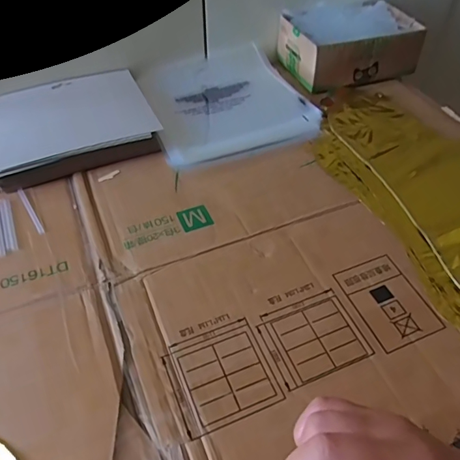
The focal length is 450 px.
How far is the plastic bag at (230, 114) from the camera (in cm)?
63.5
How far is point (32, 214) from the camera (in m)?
0.497
